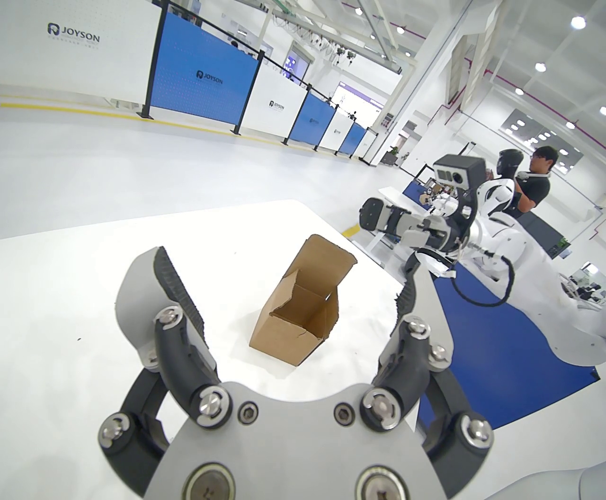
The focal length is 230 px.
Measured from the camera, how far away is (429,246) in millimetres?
334

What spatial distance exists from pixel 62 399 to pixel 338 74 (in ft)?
25.862

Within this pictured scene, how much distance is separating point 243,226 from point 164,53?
2746 mm

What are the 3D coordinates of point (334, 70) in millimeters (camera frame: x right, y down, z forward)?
(1071, -5039, 5969)

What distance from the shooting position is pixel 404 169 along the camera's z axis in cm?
661.5

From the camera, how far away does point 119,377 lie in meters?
0.232

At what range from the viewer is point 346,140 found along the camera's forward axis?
5815mm

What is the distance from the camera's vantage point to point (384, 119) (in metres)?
5.754

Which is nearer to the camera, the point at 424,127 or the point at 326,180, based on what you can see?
the point at 326,180

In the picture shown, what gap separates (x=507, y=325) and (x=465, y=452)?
44.12 inches

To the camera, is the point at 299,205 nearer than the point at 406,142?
Yes

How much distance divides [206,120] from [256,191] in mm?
1800

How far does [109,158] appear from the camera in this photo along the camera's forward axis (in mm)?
1559

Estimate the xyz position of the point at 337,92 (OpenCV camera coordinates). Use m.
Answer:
(1.203, -4.600, 6.234)

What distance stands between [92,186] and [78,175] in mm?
127

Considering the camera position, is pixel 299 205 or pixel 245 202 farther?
pixel 245 202

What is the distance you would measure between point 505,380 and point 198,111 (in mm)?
3680

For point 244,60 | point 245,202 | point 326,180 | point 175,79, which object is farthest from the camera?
point 326,180

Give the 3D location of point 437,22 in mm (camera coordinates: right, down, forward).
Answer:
(2804, -4586, 3995)

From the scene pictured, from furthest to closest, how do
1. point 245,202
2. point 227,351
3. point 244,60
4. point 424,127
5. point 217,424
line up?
point 424,127 → point 244,60 → point 245,202 → point 227,351 → point 217,424

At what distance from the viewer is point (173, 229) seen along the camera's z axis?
43.6 cm

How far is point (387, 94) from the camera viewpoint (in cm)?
595.1

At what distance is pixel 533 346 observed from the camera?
0.770m
